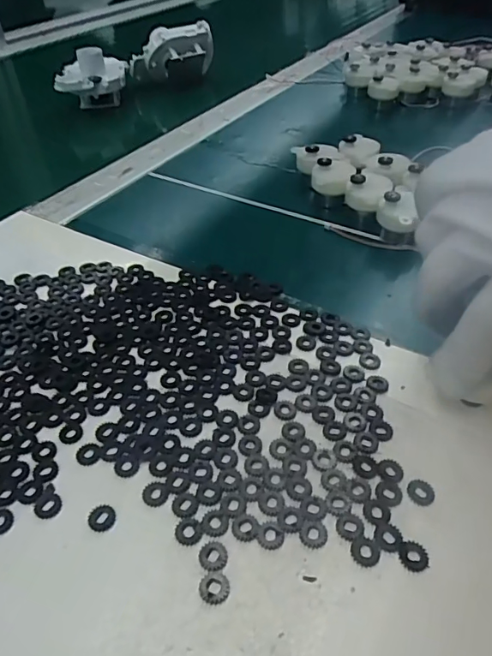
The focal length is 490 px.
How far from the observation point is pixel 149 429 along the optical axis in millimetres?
225

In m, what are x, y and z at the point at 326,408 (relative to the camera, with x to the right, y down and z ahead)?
(0.038, 0.038, 0.230)

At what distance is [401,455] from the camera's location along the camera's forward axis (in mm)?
212

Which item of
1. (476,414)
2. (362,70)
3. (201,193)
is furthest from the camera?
(362,70)

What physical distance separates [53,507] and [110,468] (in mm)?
26

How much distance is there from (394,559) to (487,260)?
4.58 inches

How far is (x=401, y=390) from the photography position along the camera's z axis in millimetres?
238

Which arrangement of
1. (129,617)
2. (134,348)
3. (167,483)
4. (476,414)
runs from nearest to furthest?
(129,617), (167,483), (476,414), (134,348)

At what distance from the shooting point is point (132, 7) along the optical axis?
2.940ft

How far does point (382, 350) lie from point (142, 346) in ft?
0.422

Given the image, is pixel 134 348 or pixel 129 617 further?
pixel 134 348

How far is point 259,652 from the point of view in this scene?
0.161 meters

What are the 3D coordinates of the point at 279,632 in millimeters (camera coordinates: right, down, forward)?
(11, 103, 165)

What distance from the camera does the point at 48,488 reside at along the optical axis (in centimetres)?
20.4

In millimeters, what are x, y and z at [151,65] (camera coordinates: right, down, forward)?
(-110, -304, 562)

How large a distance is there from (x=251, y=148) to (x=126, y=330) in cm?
24.8

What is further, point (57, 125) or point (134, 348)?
point (57, 125)

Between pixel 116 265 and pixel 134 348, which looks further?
pixel 116 265

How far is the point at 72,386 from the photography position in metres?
0.243

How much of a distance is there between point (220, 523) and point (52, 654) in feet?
0.229

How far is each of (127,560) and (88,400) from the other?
0.269 feet

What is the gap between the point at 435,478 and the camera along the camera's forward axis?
0.203 m

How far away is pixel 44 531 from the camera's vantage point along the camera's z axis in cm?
19.1
